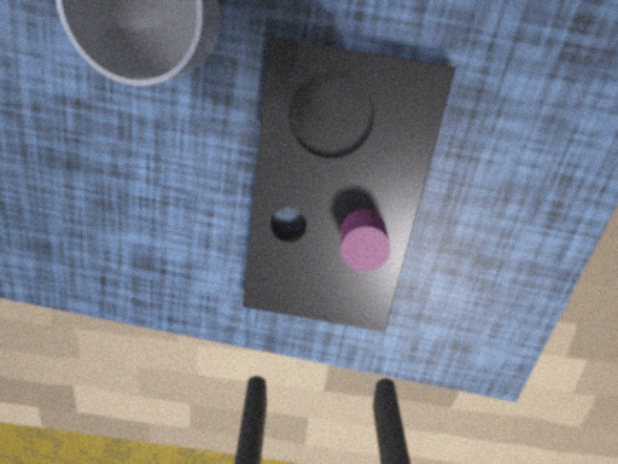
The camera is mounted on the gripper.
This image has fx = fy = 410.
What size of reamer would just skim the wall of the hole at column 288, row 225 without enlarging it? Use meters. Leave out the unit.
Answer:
0.017
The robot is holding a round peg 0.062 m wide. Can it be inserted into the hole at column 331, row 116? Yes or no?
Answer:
No.
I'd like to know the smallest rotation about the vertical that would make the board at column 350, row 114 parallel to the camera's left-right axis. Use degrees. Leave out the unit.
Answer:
82
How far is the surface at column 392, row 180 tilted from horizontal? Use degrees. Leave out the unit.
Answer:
0
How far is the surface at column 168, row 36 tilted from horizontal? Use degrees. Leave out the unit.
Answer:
0
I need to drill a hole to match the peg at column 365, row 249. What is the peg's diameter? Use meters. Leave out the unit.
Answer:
0.020
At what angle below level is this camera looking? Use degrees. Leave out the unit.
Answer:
67
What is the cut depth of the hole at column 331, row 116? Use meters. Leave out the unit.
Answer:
0.004
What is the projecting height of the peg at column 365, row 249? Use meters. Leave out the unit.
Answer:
0.020
